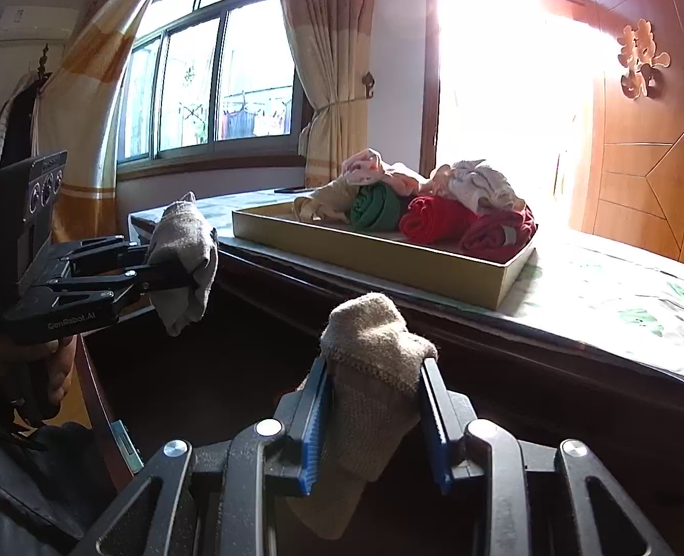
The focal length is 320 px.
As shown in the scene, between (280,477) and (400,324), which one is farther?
(400,324)

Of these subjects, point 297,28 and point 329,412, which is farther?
point 297,28

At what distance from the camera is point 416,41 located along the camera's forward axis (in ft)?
4.26

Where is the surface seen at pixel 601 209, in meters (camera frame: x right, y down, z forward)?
(0.989, -0.283, 0.915)

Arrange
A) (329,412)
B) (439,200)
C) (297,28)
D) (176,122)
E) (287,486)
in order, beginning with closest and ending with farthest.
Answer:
(287,486), (329,412), (439,200), (297,28), (176,122)

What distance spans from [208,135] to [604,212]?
2.03 m

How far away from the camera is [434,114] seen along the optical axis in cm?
145.4

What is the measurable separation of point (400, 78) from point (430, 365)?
167.0cm

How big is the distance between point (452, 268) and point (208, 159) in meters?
1.75

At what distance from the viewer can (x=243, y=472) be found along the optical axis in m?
0.06

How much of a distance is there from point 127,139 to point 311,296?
8.327 ft

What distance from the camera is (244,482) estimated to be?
5.9 centimetres

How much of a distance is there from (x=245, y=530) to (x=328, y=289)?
180 millimetres

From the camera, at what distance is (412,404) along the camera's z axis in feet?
0.33

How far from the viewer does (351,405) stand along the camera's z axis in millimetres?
101

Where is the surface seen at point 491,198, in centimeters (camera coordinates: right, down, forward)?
(13.7, -7.6, 26.7)

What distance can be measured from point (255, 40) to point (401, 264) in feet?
6.24

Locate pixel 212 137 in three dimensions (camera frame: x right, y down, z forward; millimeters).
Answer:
(-774, -823, 1642)

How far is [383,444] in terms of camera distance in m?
0.10

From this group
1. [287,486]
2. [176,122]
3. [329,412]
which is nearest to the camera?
[287,486]

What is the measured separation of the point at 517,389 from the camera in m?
0.15

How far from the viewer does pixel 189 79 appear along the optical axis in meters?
1.60

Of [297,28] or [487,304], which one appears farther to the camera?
[297,28]
